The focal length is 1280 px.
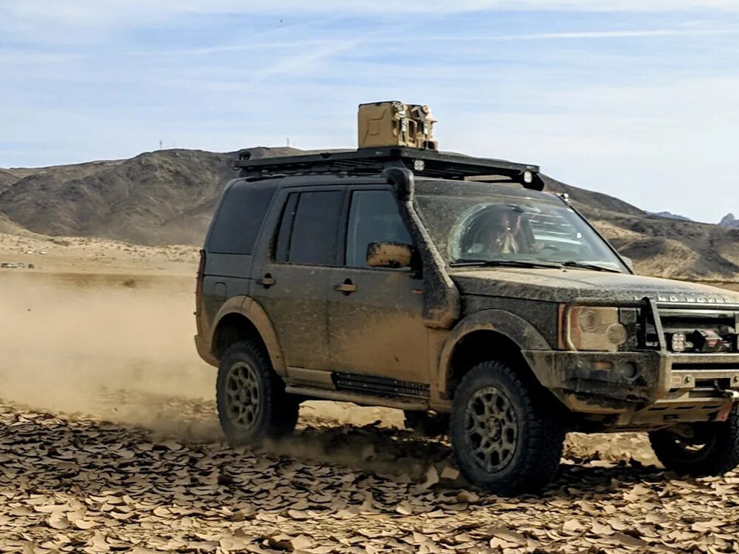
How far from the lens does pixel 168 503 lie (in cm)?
819

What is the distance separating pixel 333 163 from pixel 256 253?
99 centimetres

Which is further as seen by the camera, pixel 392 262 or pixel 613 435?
pixel 613 435

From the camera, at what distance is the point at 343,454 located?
402 inches

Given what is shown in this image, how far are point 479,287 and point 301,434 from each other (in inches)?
126

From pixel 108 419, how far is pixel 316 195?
11.4ft

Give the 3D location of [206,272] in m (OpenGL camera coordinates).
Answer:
(-1.40, 0.03, -11.05)

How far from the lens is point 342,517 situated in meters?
7.84

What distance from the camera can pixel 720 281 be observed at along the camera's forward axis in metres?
76.9

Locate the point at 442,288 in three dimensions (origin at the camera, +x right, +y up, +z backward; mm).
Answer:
(494, -79, -8700)

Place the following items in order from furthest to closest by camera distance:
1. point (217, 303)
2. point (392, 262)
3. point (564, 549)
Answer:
point (217, 303) → point (392, 262) → point (564, 549)

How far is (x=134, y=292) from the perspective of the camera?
34920mm

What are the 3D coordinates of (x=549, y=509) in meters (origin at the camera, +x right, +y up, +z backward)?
(1.13, -1.45, -8.02)

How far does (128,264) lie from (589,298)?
173ft

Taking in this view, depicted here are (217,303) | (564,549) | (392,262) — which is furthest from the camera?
(217,303)

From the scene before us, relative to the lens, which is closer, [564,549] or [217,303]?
[564,549]

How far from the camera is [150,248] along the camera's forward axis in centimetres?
7769

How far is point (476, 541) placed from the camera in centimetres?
720

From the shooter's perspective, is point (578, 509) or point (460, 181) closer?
point (578, 509)

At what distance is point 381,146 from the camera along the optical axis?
9.76 m

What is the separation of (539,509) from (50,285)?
30.6 metres

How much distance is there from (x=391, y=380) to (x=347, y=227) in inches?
49.1

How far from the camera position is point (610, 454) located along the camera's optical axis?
1024 centimetres
